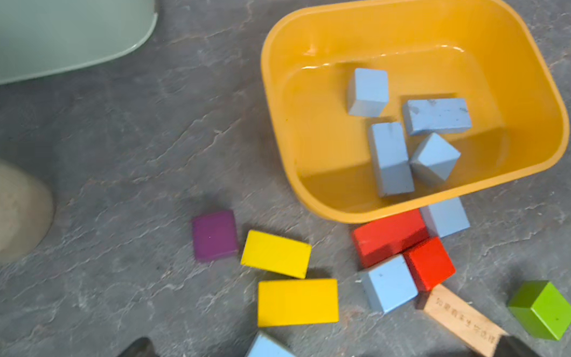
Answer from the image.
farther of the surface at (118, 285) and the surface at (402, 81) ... the surface at (402, 81)
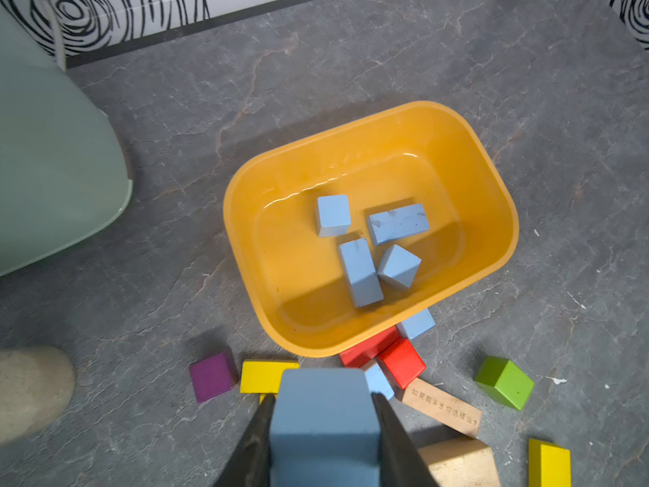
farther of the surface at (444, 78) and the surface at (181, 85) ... the surface at (444, 78)
